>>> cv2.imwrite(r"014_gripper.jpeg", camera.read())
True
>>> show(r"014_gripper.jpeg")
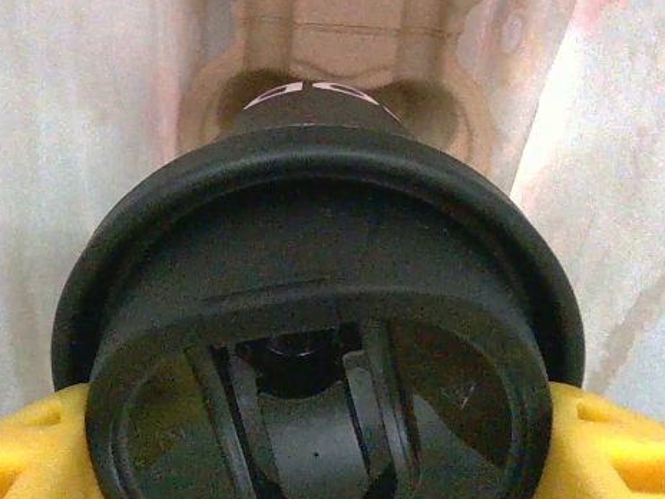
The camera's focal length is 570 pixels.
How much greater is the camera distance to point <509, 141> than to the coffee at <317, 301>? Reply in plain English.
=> Relative to the coffee at <317, 301>, point <509, 141> is further back by 17.4cm.
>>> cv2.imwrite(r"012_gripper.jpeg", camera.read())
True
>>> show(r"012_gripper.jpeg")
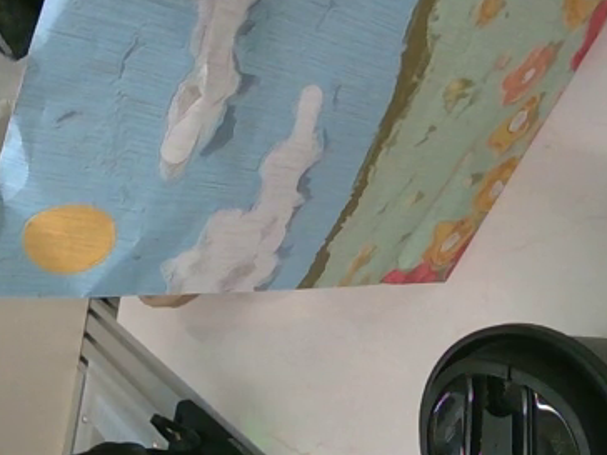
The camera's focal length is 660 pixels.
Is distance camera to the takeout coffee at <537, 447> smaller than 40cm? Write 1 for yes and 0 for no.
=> 1
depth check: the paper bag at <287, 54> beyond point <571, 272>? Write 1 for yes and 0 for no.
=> 0
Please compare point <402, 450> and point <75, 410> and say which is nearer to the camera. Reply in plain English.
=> In the comparison between point <402, 450> and point <75, 410>, the closer to the camera is point <402, 450>.
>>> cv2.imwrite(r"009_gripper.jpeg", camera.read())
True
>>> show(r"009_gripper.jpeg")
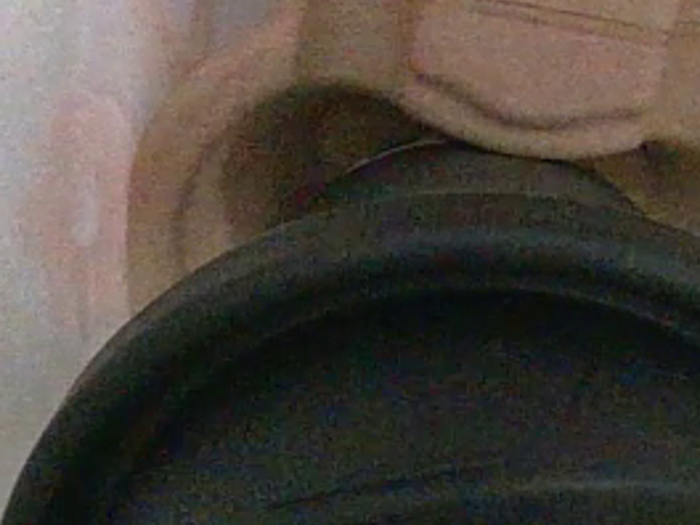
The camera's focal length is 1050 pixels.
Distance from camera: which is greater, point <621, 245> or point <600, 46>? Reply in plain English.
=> Between point <621, 245> and point <600, 46>, the object deeper in the scene is point <600, 46>.
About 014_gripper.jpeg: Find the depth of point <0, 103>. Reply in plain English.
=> Measured from the camera, point <0, 103> is 22.0cm away.
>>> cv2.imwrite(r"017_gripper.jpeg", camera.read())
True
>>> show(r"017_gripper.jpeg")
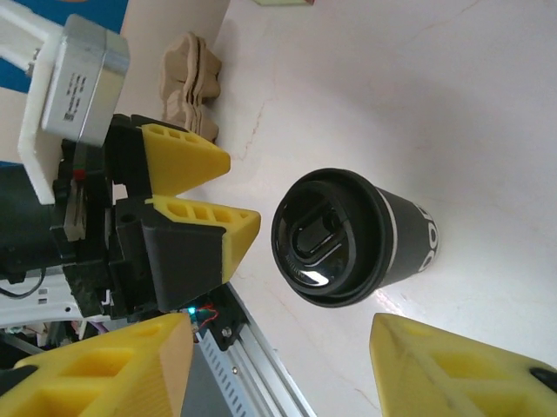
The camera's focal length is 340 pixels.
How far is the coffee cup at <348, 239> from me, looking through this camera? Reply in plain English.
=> The picture puts the coffee cup at <348, 239> at a depth of 19.0cm.
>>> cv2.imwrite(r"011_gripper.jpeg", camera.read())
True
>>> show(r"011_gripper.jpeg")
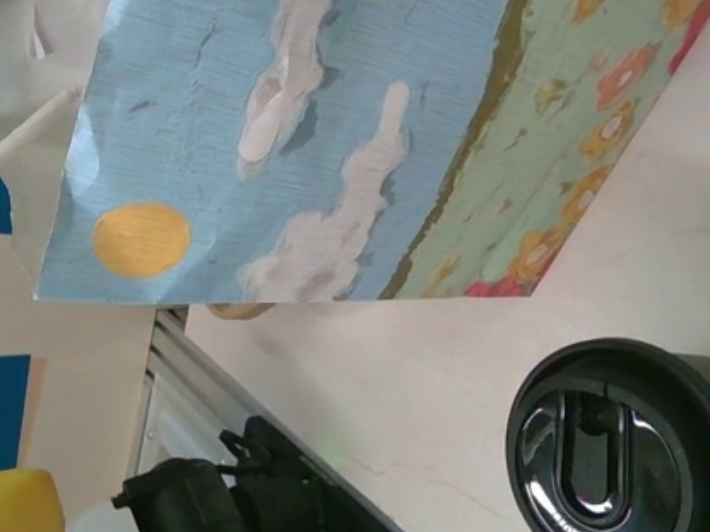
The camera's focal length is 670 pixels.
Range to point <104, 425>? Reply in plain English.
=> The range from the camera to point <104, 425> is 75.7cm.
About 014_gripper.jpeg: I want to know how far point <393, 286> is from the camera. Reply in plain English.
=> The camera is separated from point <393, 286> by 6.8cm.
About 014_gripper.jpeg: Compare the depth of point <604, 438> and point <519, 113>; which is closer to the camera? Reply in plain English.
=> Between point <519, 113> and point <604, 438>, the nearer to the camera turns out to be point <604, 438>.
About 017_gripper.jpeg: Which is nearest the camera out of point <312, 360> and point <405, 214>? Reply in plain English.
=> Measured from the camera, the closer of point <312, 360> and point <405, 214> is point <405, 214>.
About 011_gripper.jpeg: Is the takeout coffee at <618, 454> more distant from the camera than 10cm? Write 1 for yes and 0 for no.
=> 1
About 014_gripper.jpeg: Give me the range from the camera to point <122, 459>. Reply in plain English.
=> The picture puts point <122, 459> at a depth of 8.0cm.
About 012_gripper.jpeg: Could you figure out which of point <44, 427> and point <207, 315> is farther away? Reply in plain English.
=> Out of point <44, 427> and point <207, 315>, the one further from the camera is point <44, 427>.
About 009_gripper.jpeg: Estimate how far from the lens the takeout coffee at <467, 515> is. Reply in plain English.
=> The camera is separated from the takeout coffee at <467, 515> by 6.7cm.
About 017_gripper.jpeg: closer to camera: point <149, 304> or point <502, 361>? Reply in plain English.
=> Between point <149, 304> and point <502, 361>, the one closer to the camera is point <502, 361>.
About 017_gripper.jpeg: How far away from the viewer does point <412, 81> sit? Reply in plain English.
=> From where the picture was taken, point <412, 81> is about 30.8cm away.
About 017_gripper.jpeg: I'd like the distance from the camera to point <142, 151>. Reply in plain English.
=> As far as I can tell, point <142, 151> is 22.1cm from the camera.
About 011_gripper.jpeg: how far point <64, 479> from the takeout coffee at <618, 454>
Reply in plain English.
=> A string stretched from point <64, 479> to the takeout coffee at <618, 454> would measure 68.9cm.
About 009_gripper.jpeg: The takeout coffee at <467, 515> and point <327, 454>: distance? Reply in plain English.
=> As the crow flies, the takeout coffee at <467, 515> to point <327, 454> is 1.2cm.
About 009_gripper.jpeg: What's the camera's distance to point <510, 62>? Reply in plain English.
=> The picture puts point <510, 62> at a depth of 13.5cm.
